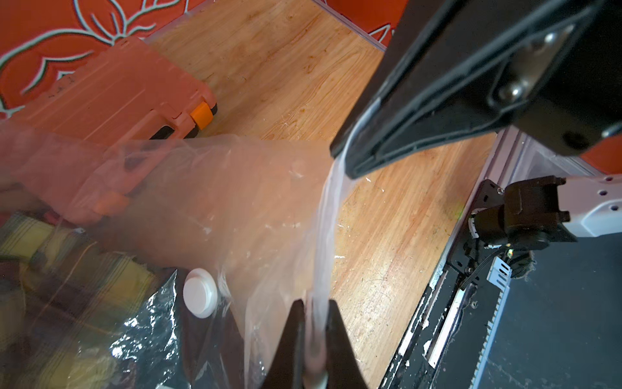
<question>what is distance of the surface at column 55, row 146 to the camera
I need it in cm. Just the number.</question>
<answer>30.7</answer>
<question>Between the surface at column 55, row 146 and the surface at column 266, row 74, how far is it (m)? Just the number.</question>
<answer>0.352</answer>
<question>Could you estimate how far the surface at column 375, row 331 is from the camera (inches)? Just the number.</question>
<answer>13.5</answer>
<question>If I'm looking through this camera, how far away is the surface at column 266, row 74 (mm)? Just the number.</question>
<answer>463</answer>
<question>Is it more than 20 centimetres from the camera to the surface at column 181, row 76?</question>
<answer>yes</answer>
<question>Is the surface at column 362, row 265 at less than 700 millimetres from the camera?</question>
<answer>yes</answer>
